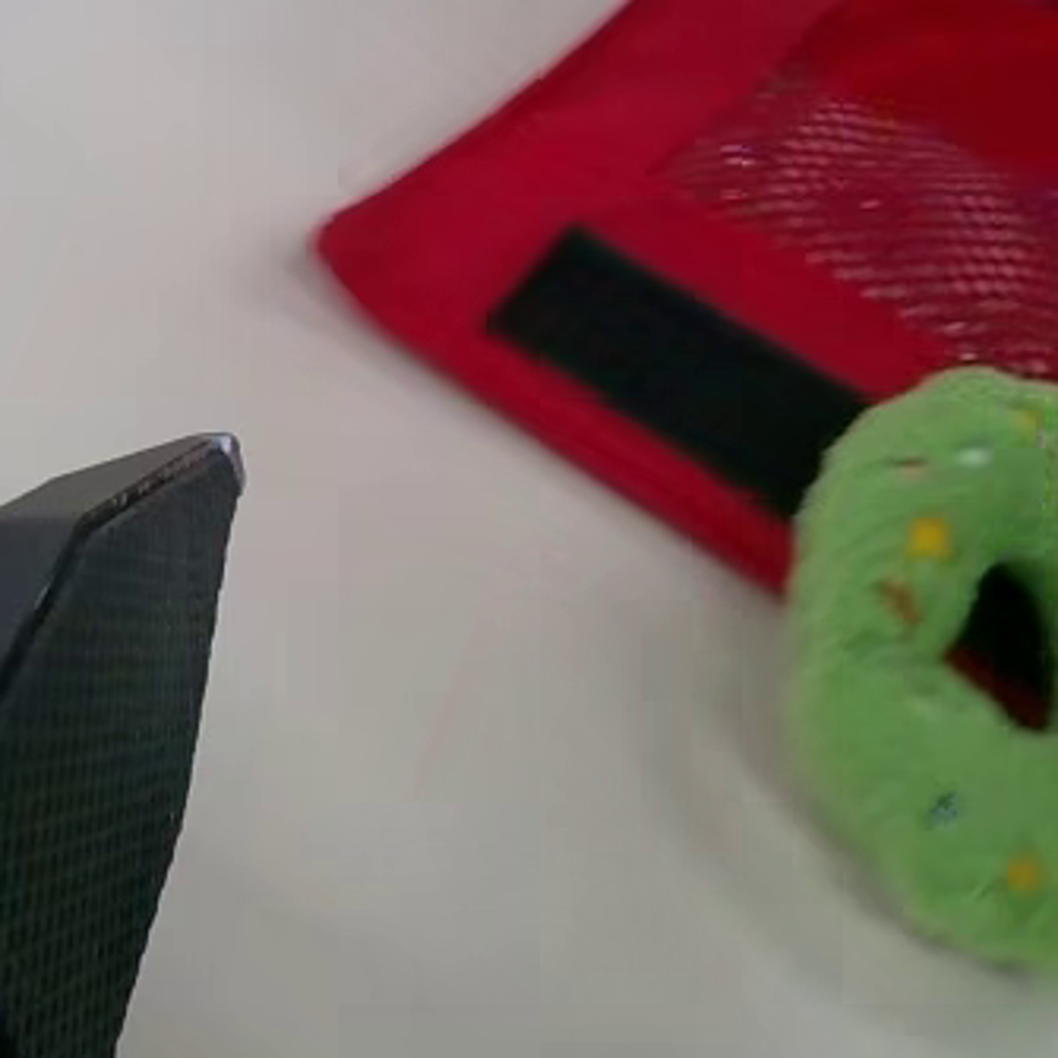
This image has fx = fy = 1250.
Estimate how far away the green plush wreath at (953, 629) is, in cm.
15.3
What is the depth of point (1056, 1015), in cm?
14.3
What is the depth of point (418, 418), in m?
0.178
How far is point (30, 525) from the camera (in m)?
0.075
